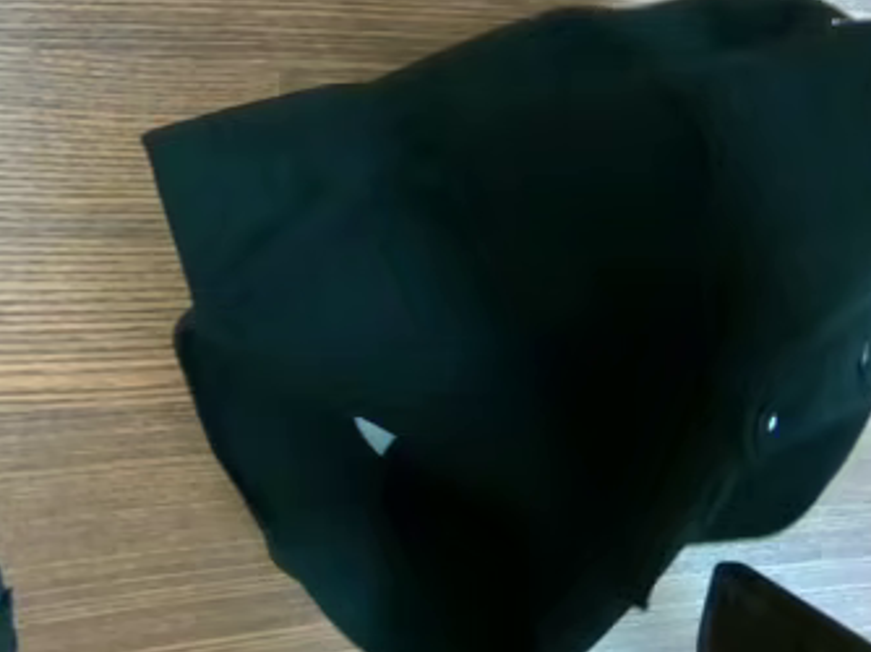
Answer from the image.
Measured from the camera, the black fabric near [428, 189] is 24.9 centimeters away.
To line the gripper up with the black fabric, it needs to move 1.9 centimeters right.
